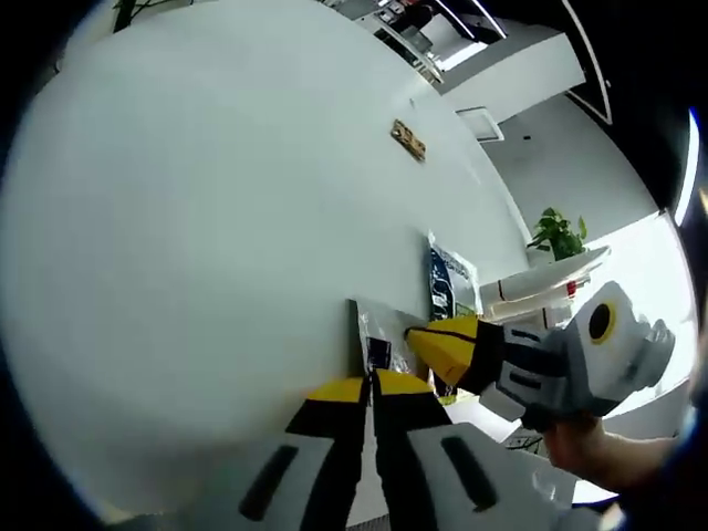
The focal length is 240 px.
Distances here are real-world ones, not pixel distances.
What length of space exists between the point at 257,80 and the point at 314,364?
221 mm

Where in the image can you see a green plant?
[559,235]

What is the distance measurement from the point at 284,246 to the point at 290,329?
4.3 centimetres

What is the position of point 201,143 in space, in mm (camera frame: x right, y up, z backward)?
(-91, 70, -99)

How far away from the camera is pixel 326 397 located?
8.6 centimetres

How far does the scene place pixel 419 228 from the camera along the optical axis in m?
0.217

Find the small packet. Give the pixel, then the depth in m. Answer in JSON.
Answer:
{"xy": [376, 337], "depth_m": 0.138}

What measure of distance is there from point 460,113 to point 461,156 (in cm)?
70.7

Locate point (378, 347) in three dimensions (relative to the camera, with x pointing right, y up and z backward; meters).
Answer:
(0.013, -0.051, -0.136)

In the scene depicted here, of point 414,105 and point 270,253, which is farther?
point 414,105

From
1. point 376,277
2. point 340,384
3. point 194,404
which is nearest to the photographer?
point 194,404

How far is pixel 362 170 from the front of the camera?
0.187 m

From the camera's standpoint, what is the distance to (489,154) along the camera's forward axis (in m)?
2.704

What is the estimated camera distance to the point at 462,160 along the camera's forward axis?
46.6 cm

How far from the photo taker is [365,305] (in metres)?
0.143

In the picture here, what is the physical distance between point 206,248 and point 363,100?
0.264 m

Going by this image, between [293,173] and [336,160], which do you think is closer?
[293,173]

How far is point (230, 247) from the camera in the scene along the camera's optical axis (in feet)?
0.327

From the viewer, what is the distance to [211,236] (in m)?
0.094
